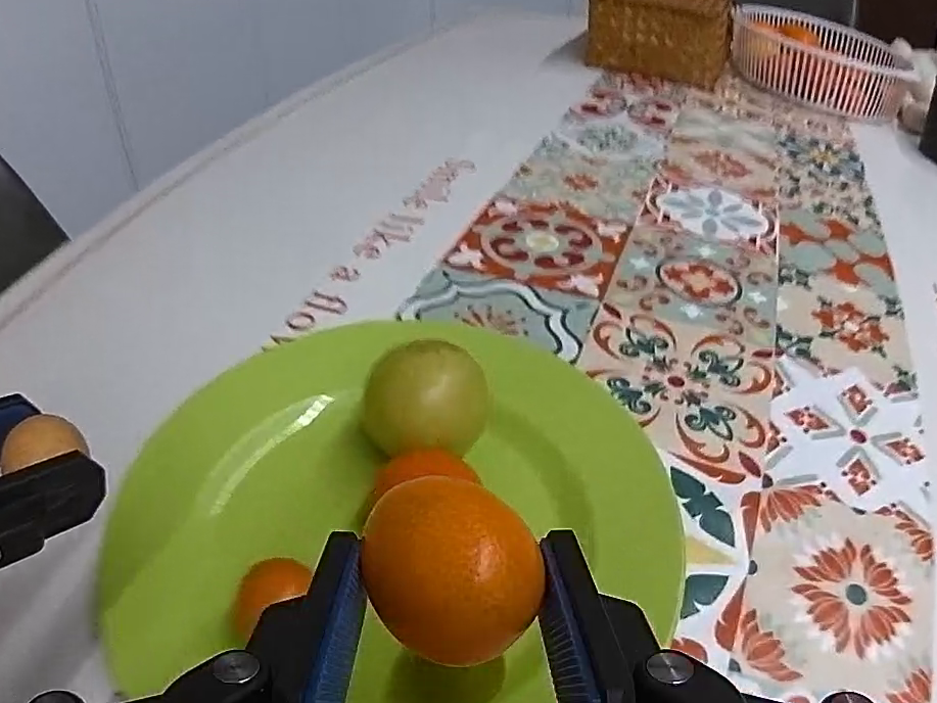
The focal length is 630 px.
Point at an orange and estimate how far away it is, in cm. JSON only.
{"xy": [450, 563], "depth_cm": 9.8}
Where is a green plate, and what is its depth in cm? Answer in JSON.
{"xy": [263, 462], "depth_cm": 26.3}
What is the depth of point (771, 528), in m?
0.234
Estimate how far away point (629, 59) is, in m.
0.638
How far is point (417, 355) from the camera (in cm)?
24.1
